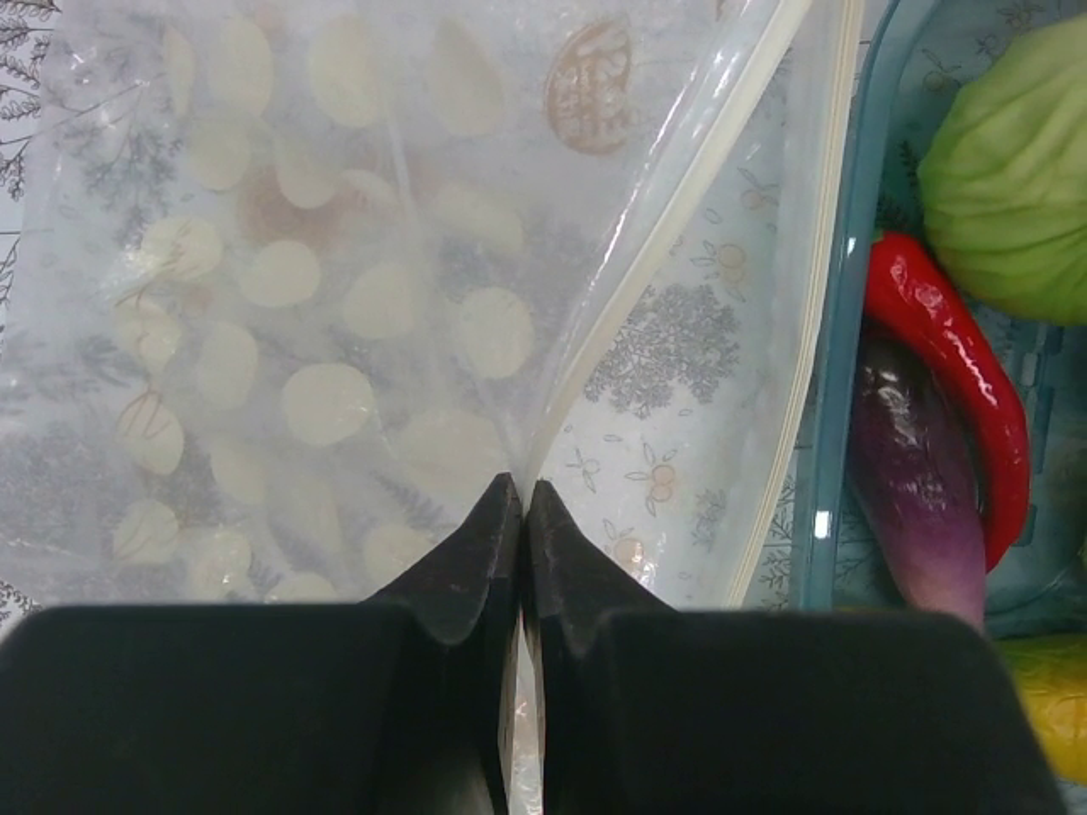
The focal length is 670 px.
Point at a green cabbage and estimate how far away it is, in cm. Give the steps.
Position in the image: (1002, 174)
Edges: (1002, 56), (1002, 309)
Span in the image = 309 - 56 = 253 px
Physical span ≈ 8.7 cm
Distance = focal length · physical span / span in the image = 670 · 8.7 / 253 = 23.0 cm
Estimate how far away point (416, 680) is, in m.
0.036
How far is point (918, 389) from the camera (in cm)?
24.6
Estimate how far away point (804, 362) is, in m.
0.279
